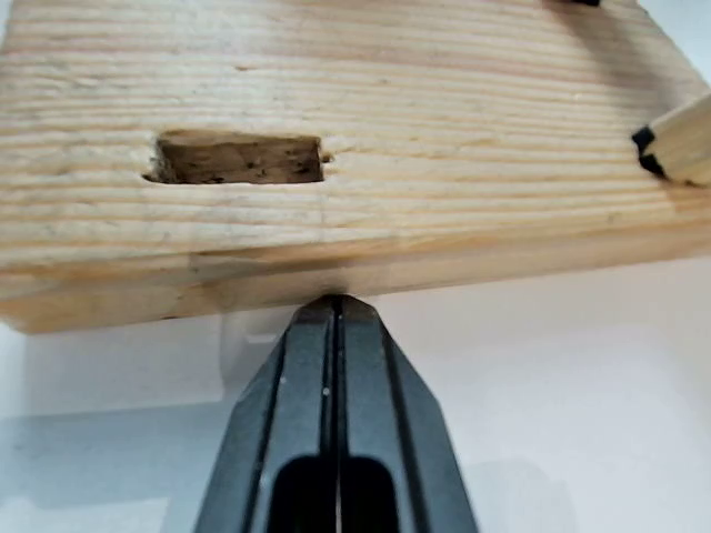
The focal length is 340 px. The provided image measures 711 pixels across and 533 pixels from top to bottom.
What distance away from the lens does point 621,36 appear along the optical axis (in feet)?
0.44

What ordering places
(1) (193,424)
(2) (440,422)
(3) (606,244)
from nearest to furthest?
(2) (440,422)
(1) (193,424)
(3) (606,244)

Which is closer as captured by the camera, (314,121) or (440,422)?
(440,422)

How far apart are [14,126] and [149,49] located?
0.118ft

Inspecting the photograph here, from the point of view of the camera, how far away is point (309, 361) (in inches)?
2.69

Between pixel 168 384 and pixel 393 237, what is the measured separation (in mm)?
69

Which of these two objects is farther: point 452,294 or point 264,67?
point 452,294

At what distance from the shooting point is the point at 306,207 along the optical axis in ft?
0.26

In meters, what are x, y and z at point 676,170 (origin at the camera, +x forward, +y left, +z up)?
(0.102, -0.102, 0.035)

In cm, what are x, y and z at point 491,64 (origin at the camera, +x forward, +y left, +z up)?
(11.1, -4.8, 7.3)

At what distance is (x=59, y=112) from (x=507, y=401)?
0.453 ft

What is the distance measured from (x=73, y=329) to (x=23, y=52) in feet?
0.23

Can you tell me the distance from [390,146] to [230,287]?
0.182ft

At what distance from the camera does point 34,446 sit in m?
0.08

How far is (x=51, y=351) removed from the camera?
86 millimetres

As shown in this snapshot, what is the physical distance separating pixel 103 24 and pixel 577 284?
0.17 metres

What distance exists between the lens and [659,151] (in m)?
0.10

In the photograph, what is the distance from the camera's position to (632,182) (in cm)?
10.2

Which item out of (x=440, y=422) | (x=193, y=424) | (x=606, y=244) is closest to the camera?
(x=440, y=422)

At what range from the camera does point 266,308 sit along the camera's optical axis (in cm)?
9.9

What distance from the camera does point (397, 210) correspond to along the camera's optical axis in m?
0.08

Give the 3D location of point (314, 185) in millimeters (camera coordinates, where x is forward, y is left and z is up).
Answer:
(81, 7, 24)
